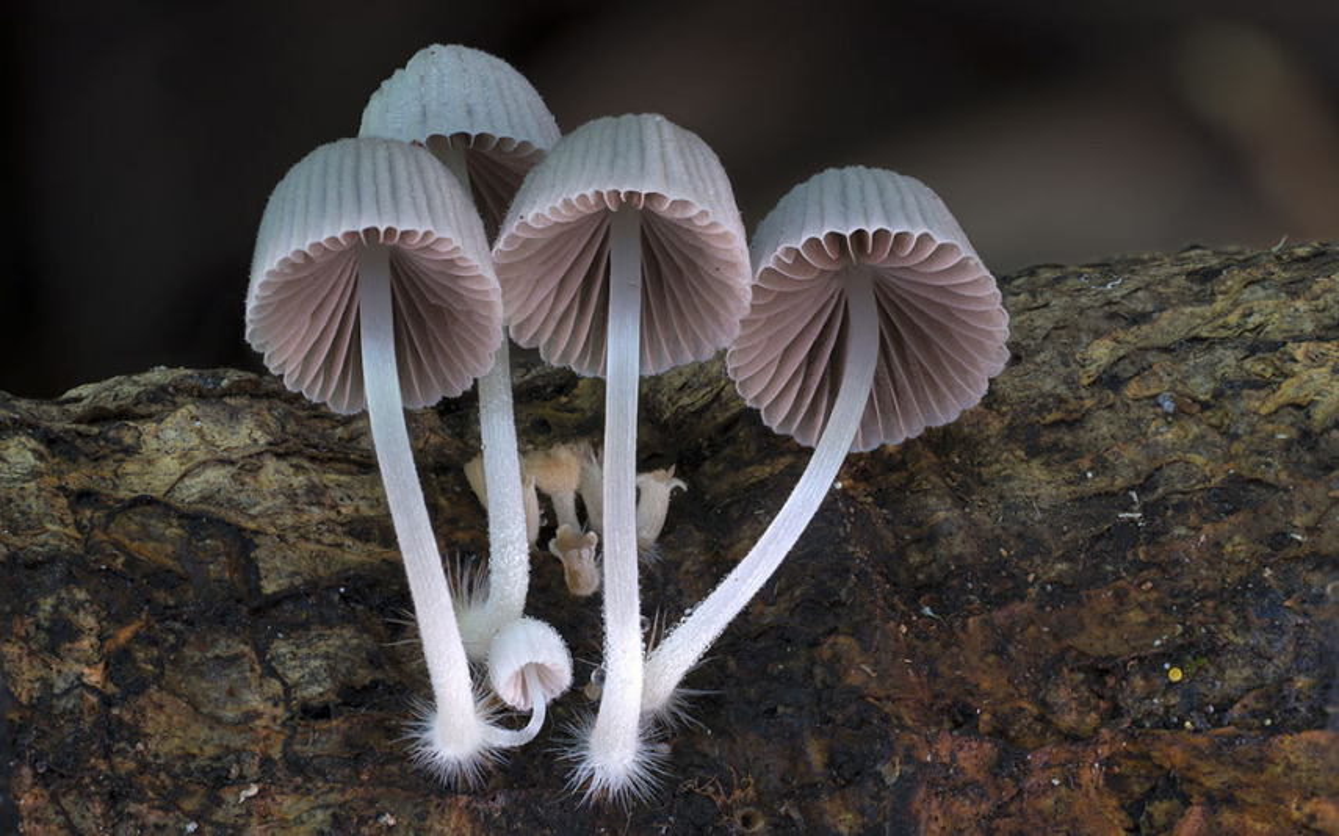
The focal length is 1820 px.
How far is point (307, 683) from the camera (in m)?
0.081
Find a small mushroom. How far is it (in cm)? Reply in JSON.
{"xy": [625, 318], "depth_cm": 8.3}
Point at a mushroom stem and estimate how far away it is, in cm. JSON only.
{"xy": [622, 525], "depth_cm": 8.1}
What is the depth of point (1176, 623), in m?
0.081
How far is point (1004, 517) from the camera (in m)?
0.087
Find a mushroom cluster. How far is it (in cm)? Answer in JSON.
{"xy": [616, 315], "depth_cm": 8.3}
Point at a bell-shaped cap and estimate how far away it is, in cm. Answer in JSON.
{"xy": [905, 293], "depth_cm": 8.7}
